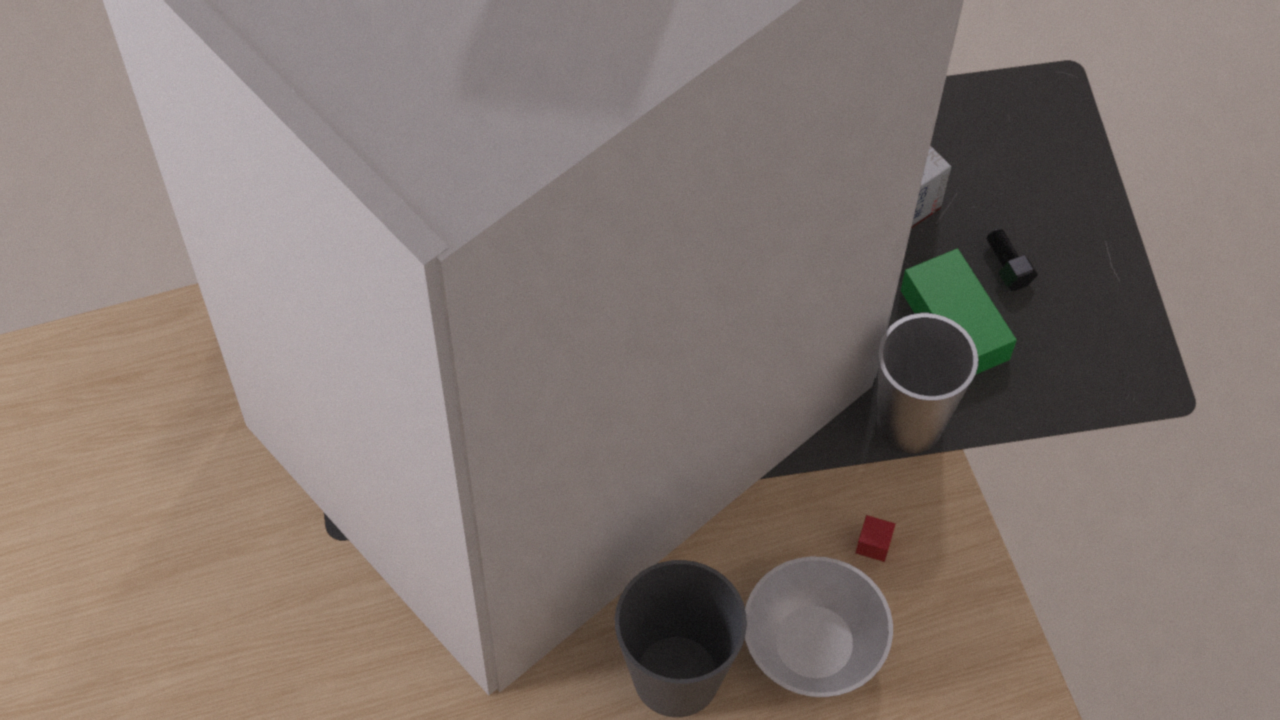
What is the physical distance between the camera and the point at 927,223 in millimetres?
1704

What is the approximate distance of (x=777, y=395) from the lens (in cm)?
148.0

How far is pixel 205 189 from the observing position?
48.69 inches

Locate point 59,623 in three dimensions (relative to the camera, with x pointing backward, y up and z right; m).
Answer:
(-1.527, -0.194, -0.427)

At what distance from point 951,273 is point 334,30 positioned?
2.369 feet

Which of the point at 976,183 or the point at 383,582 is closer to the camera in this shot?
the point at 383,582

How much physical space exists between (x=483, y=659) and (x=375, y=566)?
14.6 cm

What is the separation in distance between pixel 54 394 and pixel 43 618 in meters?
0.19

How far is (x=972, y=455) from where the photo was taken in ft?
8.49

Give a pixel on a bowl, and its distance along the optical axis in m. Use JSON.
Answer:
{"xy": [818, 626], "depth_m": 1.528}

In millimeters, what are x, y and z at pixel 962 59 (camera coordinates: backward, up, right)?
(-2885, 417, 448)

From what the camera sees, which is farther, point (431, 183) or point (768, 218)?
point (768, 218)

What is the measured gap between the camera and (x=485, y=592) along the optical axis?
134.3 cm

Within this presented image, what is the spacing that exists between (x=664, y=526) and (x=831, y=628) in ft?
0.48

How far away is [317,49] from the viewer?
1.04m

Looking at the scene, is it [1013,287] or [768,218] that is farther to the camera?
[1013,287]

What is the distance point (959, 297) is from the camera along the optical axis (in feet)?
5.36

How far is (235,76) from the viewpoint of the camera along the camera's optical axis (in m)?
1.04
